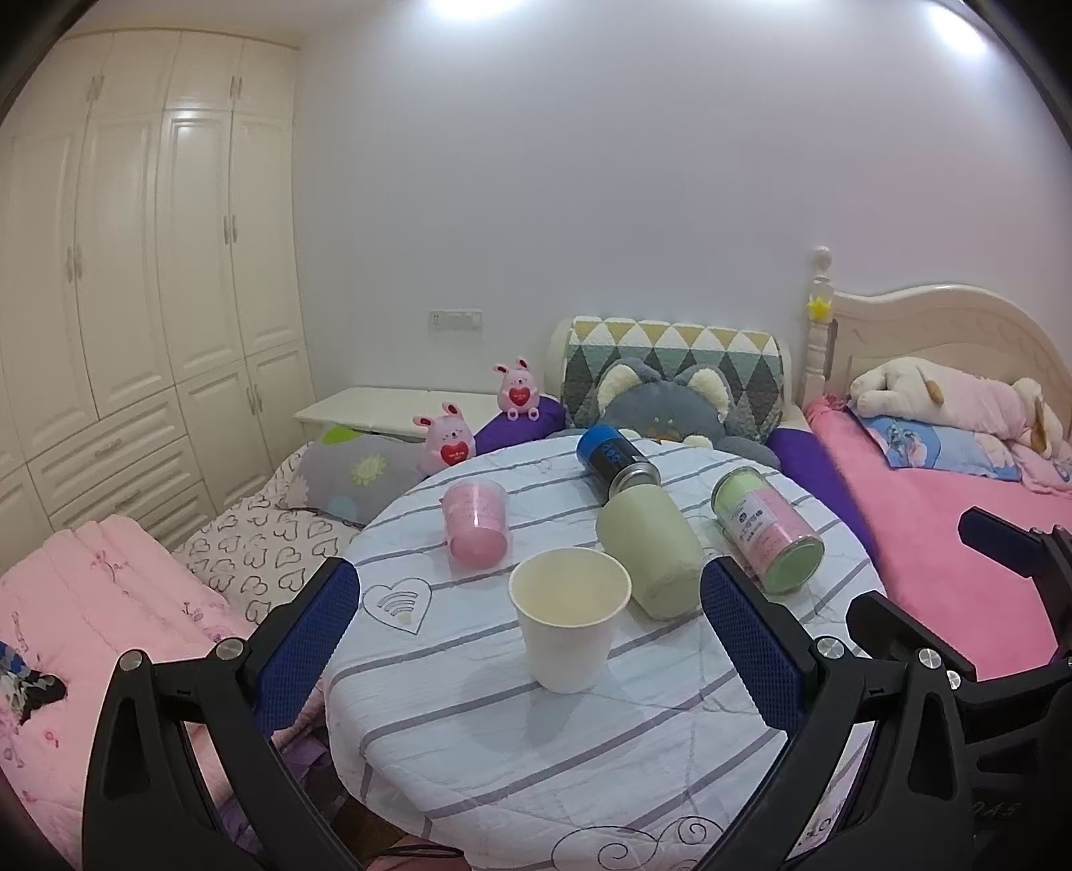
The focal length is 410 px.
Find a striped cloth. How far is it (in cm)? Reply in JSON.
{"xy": [634, 772], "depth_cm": 18.1}
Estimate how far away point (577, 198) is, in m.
1.177
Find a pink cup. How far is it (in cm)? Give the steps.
Location: (474, 506)
Endpoints: (473, 480), (478, 568)
Size in the image = √((478 - 473)² + (568 - 480)²) = 88 px
Physical size ≈ 8.4 cm
Depth = focal length · physical size / size in the image = 410 · 8.4 / 88 = 39.1 cm
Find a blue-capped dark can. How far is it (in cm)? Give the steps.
Location: (612, 457)
Endpoints: (593, 474), (637, 448)
Size in the image = √((637 - 593)² + (474 - 448)²) = 51 px
Physical size ≈ 5.9 cm
Depth = focal length · physical size / size in the image = 410 · 5.9 / 51 = 47.4 cm
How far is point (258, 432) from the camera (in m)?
1.691
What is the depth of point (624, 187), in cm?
110.6
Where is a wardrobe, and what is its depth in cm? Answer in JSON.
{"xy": [191, 385], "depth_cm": 131.4}
